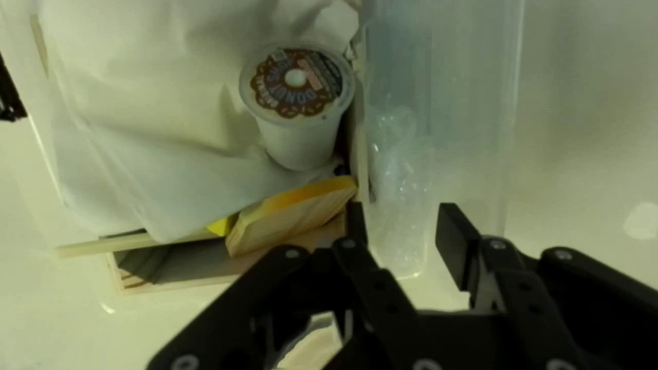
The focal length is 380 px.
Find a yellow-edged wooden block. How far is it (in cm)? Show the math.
Position in the image: (288, 210)
Endpoints: (225, 242), (356, 185)
Size in the image = sqrt((356 - 225)^2 + (242 - 185)^2) = 143 px
True size ≈ 6.9 cm
Depth = focal length * true size / size in the image = 380 * 6.9 / 143 = 18.3 cm
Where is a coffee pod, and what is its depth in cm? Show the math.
Position in the image: (298, 102)
Endpoints: (270, 156), (312, 44)
Size in the image = sqrt((312 - 270)^2 + (156 - 44)^2) = 120 px
True size ≈ 5.4 cm
Depth = focal length * true size / size in the image = 380 * 5.4 / 120 = 17.1 cm
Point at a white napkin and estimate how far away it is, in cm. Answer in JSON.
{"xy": [139, 117], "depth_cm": 15.4}
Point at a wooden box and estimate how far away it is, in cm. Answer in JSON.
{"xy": [205, 264], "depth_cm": 20.0}
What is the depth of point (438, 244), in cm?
16.9
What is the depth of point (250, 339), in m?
0.087
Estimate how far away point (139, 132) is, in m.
0.153
